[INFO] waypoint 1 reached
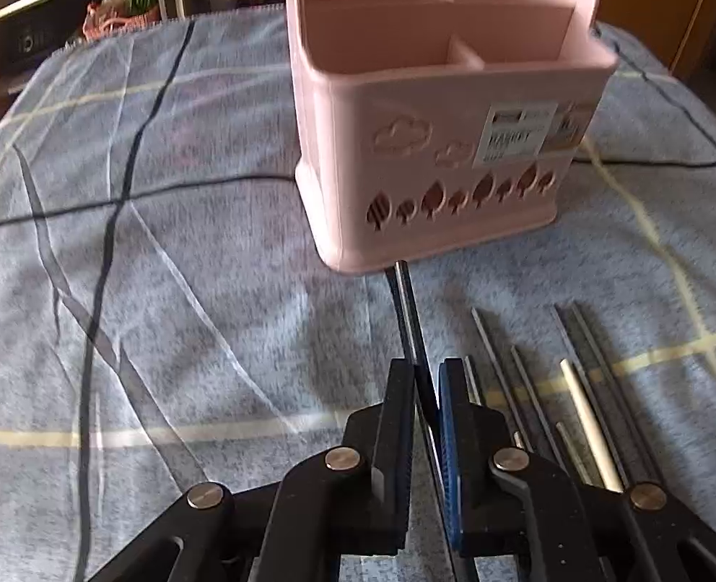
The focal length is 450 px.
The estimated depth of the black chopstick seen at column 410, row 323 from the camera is 209 mm.
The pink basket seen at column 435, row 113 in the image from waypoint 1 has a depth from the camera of 164 mm.
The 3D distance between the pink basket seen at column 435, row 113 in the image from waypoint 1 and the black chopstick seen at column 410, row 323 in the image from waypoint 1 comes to 97 mm.
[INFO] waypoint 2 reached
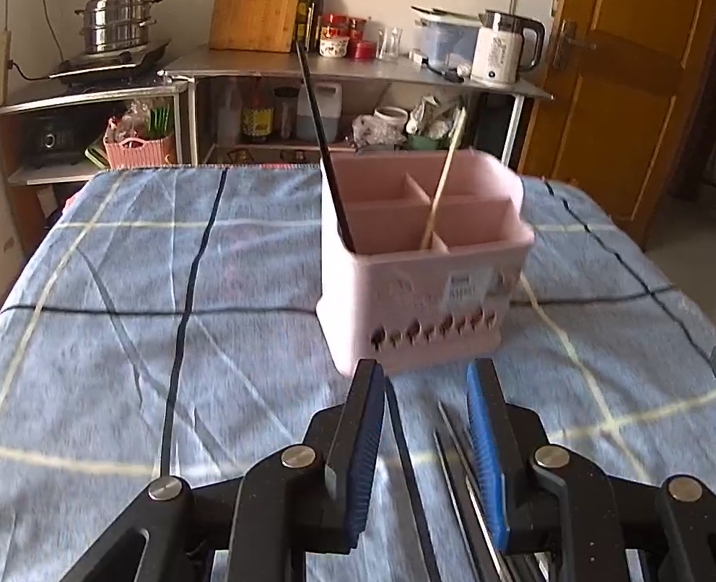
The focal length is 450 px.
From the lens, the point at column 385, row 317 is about 313 mm away.
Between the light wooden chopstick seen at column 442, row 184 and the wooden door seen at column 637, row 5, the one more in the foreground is the light wooden chopstick.
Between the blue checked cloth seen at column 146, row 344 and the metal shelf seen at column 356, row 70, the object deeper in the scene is the metal shelf.
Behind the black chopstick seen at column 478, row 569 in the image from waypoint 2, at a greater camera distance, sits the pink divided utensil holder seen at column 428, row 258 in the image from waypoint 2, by 66 mm.
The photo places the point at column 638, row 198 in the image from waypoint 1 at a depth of 256 mm.
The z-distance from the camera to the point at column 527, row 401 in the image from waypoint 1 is 186 mm.
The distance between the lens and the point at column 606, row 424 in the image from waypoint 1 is 176 mm.
